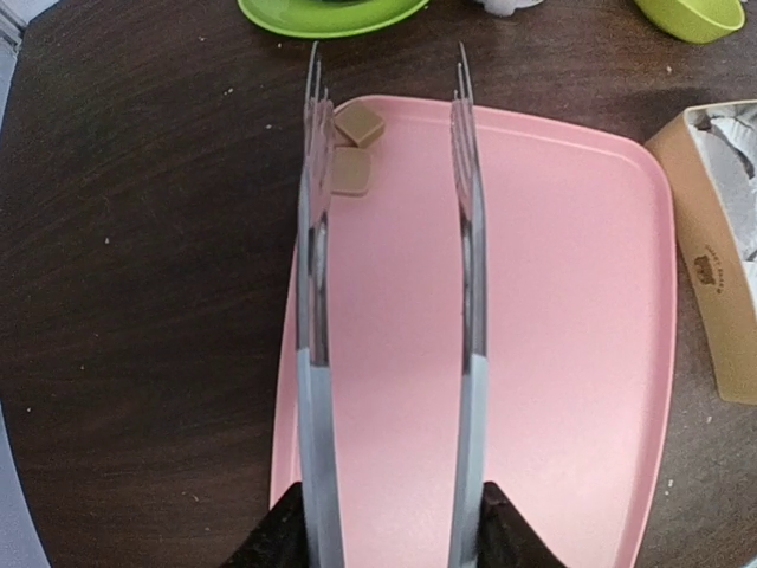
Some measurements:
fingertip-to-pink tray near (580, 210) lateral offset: Right by 0.111 m.
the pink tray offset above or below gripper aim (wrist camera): Up by 0.045 m.
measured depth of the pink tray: 0.214 m.
